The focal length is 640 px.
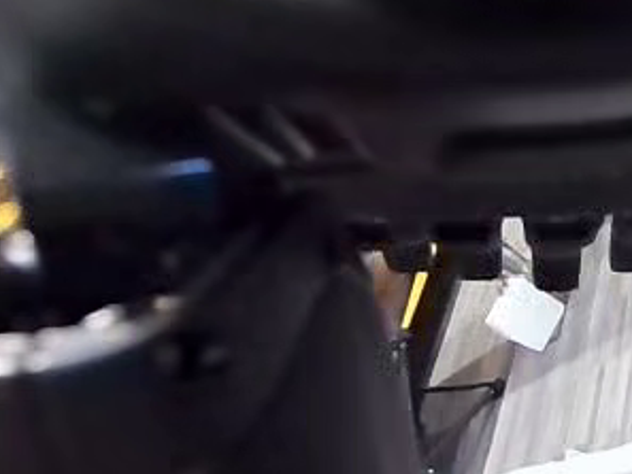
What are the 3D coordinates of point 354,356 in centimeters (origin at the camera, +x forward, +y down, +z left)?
(6.5, 1.2, -0.4)

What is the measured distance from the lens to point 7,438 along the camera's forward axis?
0.056 m

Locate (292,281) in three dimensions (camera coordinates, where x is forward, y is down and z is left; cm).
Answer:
(6.2, 0.4, 0.2)

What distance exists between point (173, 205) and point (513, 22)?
34 mm

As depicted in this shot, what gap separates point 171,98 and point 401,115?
0.065ft

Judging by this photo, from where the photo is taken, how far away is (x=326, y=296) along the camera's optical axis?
0.213 feet

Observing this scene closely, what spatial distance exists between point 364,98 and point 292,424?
0.097ft

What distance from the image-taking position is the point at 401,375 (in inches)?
3.08

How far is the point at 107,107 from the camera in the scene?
6.3cm

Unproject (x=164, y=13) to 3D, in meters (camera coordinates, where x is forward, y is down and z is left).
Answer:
(0.057, -0.017, 0.011)

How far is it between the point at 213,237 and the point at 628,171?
0.136 ft

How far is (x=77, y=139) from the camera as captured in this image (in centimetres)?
6.4

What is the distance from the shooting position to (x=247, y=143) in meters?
0.062

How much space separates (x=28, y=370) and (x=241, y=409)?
0.055 feet

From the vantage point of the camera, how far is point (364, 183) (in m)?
0.064

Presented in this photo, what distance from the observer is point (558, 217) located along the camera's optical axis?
76 mm

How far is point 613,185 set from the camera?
0.065m
